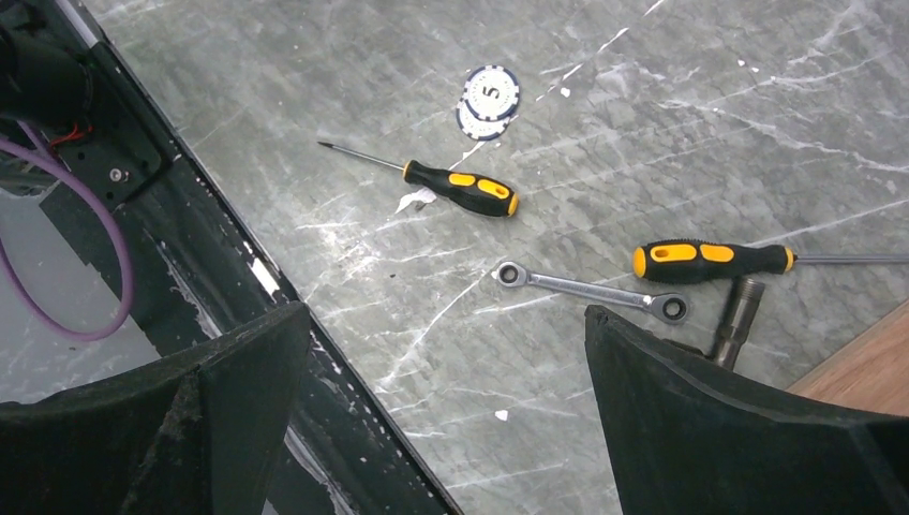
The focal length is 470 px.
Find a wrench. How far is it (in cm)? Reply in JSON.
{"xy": [667, 306], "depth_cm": 33.0}
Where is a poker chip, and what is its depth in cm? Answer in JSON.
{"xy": [490, 88], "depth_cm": 33.7}
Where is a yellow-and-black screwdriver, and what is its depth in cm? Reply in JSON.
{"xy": [475, 192], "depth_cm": 32.3}
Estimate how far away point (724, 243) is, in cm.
32.9
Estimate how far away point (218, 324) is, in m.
0.374
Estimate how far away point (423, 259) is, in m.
0.355
